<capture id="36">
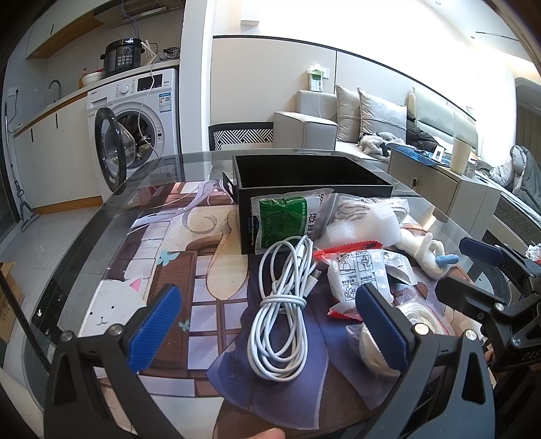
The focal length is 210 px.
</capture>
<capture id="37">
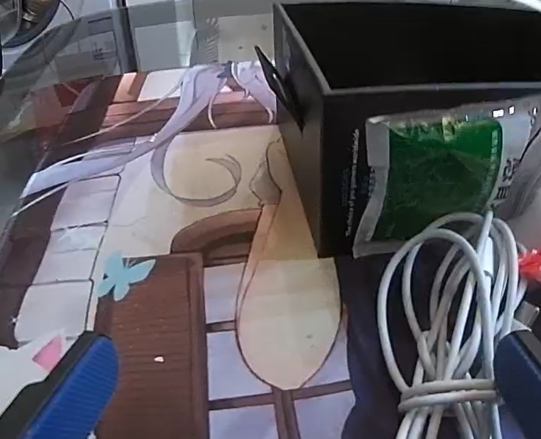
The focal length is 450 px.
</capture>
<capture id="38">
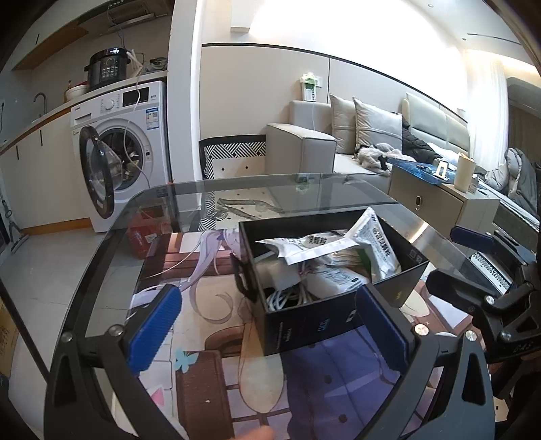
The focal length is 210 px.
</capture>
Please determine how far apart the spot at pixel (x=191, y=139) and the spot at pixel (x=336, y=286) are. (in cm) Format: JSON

{"result_cm": 106.3}

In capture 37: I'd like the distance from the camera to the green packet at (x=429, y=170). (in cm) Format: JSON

{"result_cm": 13.3}

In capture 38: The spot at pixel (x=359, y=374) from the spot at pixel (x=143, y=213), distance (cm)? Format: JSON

{"result_cm": 46.2}

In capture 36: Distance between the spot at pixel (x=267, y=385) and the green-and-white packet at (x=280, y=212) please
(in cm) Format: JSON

{"result_cm": 13.2}

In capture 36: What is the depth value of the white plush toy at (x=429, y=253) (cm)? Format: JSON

{"result_cm": 18.5}

